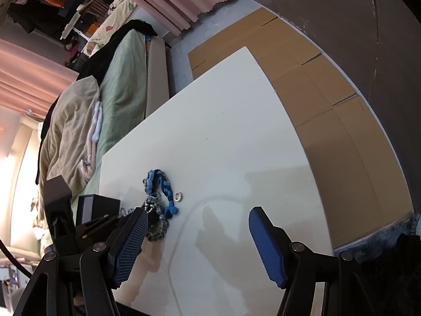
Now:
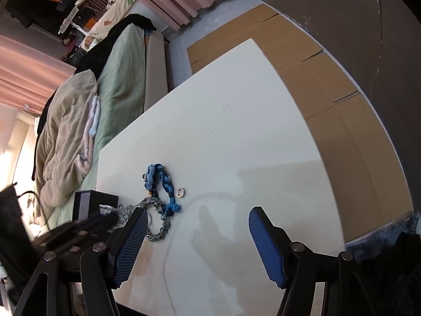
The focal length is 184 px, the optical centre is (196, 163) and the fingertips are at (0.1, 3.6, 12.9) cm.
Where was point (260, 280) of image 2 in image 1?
[261, 281]
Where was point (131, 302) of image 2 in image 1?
[134, 302]
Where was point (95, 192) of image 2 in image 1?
[98, 196]
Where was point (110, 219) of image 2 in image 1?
[112, 222]
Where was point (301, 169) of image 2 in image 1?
[293, 173]
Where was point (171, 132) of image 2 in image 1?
[170, 139]
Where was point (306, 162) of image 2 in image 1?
[296, 167]
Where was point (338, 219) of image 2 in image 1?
[325, 222]
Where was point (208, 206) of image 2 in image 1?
[212, 207]
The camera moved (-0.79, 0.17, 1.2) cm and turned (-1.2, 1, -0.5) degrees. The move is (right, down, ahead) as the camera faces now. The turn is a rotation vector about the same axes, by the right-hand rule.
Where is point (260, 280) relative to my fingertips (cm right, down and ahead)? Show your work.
Match in image 1: (261, 281)
Lens distortion: too large to triangulate
Estimated depth ≈ 13.6 cm
Right of the camera ≈ 5.8 cm
Down from the camera ≈ 10.7 cm
Offset = (right, down, depth) − fingertips = (5.8, 10.7, 13.6) − (0.1, 3.6, 12.9) = (5.7, 7.1, 0.7) cm
If I closed now, would that point be between the fingertips? no
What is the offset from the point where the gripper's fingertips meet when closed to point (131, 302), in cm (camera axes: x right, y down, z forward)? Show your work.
Match in image 1: (134, 302)
Lens distortion: too large to triangulate
Estimated depth ≈ 22.6 cm
Right of the camera ≈ -10.9 cm
Down from the camera ≈ 23.2 cm
Offset = (right, down, depth) − fingertips = (-10.9, 23.2, 22.6) − (0.1, 3.6, 12.9) = (-11.0, 19.6, 9.7) cm
If I closed now, would that point be between the fingertips? no
